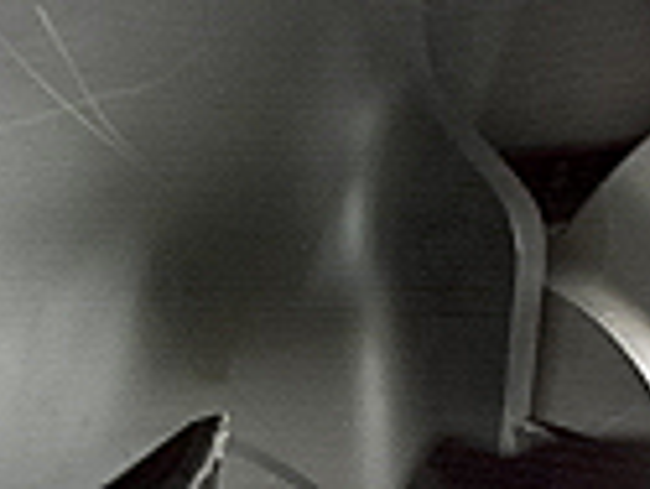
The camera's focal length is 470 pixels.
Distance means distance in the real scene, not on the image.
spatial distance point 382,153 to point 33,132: 10 centimeters
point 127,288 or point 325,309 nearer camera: point 127,288
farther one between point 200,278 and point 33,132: point 200,278
